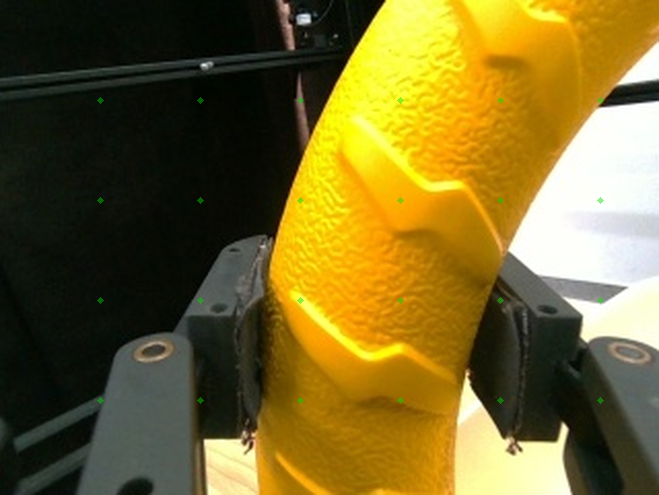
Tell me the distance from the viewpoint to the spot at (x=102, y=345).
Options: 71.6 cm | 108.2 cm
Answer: 108.2 cm
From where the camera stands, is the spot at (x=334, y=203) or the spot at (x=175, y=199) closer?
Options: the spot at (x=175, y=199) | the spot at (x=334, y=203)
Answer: the spot at (x=334, y=203)
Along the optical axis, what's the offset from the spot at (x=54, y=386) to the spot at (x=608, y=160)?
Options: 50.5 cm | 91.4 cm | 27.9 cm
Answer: 50.5 cm
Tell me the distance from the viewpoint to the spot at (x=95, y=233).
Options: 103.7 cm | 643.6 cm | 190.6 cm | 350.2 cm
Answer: 103.7 cm
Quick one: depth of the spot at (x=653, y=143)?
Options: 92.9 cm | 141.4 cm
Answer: 141.4 cm
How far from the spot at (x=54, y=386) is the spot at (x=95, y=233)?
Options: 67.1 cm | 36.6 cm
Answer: 36.6 cm
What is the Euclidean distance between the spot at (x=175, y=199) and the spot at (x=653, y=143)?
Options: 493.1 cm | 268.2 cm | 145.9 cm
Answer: 145.9 cm
